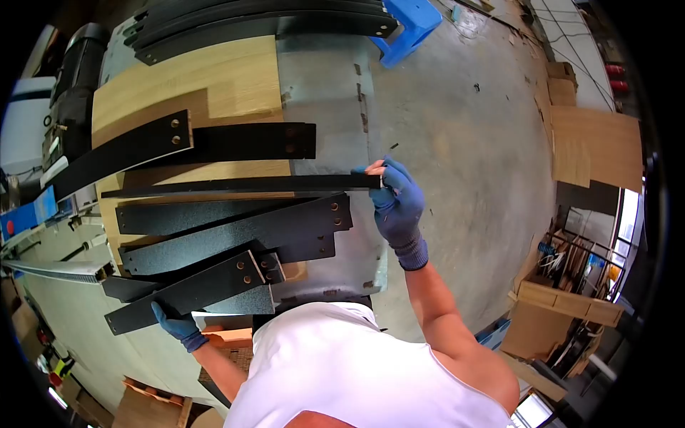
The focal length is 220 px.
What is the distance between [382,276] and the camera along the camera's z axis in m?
0.570

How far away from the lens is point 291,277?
510mm

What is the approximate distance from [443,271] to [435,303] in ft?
5.254

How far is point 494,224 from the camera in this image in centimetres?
178.4

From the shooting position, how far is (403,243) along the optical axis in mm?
317

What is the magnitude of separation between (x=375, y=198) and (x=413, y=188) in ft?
0.176

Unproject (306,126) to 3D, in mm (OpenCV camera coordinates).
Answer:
(-42, -168, 424)

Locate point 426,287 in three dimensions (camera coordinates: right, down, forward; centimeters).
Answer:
(17.1, 13.7, 33.3)

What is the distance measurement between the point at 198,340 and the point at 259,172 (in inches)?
15.98

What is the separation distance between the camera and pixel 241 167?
17.01 inches

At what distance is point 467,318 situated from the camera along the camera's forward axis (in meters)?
1.999

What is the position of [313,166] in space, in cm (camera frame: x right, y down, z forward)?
(-3.1, -9.3, 47.9)

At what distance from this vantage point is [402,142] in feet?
4.377

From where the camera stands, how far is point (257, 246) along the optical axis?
0.431m

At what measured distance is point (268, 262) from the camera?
44.7 centimetres

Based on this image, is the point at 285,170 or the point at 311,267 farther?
the point at 311,267

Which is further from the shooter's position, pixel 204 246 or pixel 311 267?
pixel 311 267

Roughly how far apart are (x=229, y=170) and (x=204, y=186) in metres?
0.069

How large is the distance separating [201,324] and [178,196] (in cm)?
142.1

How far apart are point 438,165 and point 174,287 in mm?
1623
